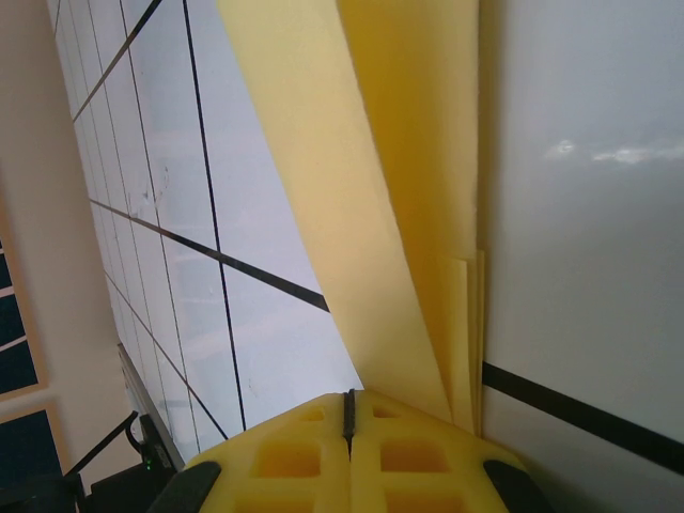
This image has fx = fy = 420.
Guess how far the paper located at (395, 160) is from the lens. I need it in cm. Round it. 7
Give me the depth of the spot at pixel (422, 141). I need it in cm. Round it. 7
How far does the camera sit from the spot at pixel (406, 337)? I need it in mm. 78
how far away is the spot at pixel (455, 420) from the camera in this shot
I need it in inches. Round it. 3
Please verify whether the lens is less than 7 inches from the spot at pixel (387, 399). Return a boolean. true
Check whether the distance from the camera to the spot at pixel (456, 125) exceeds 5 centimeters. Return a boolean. true
